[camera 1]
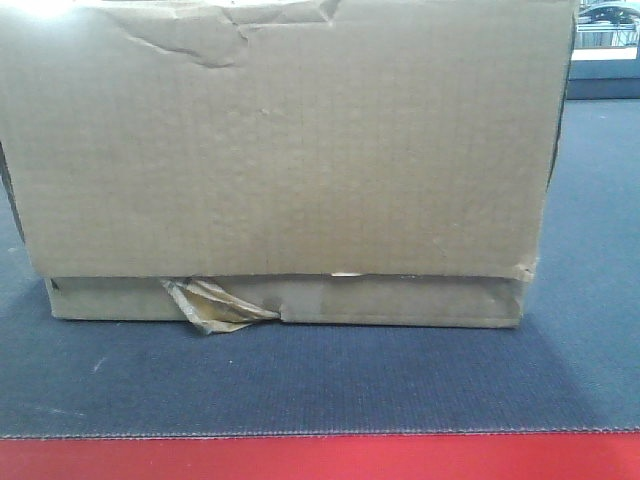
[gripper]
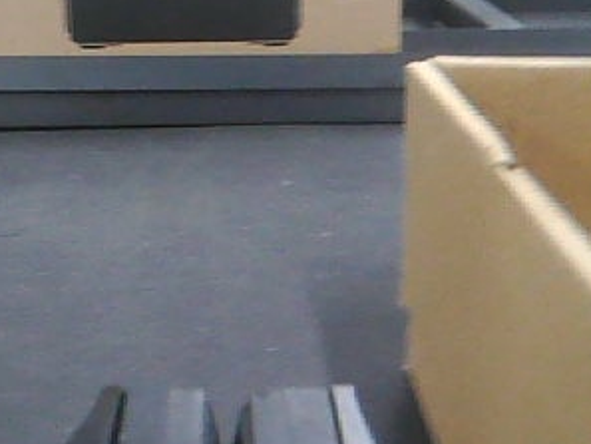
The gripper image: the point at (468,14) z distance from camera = 1263 mm
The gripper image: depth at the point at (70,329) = 643 mm
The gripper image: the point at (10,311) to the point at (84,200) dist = 201 mm
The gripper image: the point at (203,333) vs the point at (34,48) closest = the point at (203,333)
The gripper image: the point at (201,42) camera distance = 1012 mm
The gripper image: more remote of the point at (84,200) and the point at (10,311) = the point at (84,200)
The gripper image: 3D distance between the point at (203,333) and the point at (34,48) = 466 mm
